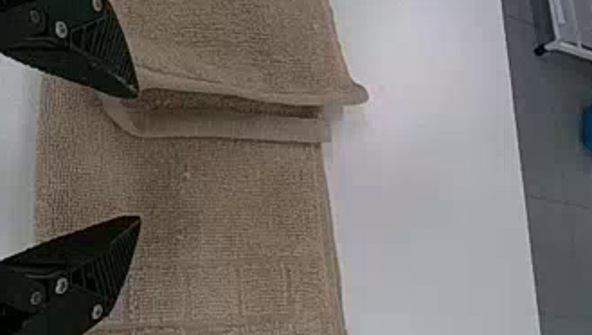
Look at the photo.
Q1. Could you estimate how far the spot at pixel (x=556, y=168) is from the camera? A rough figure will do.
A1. 156cm

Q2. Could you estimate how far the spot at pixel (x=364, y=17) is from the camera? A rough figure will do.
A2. 31cm

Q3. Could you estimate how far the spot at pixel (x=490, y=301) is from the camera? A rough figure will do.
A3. 29cm

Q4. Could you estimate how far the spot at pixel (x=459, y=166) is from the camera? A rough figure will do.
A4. 31cm

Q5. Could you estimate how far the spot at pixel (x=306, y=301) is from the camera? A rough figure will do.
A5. 24cm

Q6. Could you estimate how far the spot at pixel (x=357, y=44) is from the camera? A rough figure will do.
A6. 30cm

